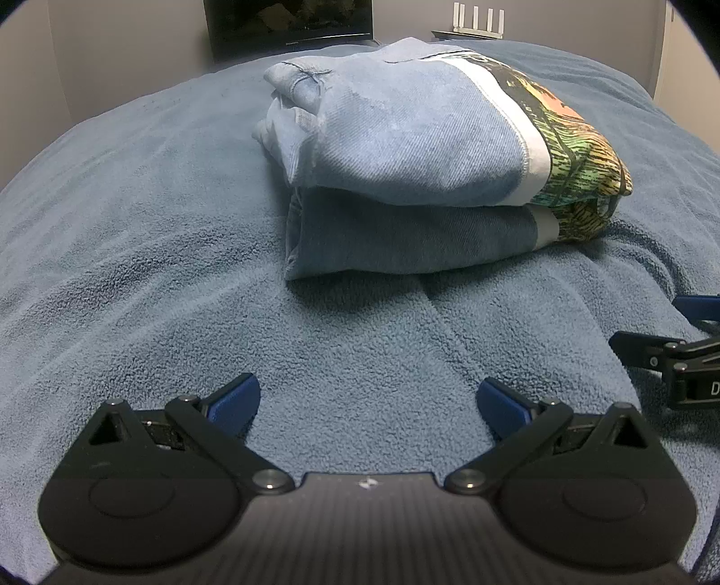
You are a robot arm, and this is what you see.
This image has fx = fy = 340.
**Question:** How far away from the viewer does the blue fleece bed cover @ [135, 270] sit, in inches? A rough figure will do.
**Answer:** About 7 inches.

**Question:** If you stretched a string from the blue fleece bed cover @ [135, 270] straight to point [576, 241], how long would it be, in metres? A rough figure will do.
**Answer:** ~0.28 metres

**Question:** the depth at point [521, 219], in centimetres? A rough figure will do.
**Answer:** I'd estimate 17 centimetres.

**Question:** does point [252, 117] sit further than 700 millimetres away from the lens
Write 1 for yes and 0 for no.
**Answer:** 0

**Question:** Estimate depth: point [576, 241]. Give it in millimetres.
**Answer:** Looks like 186 millimetres.

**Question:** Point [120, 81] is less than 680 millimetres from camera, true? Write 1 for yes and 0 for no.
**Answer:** 0

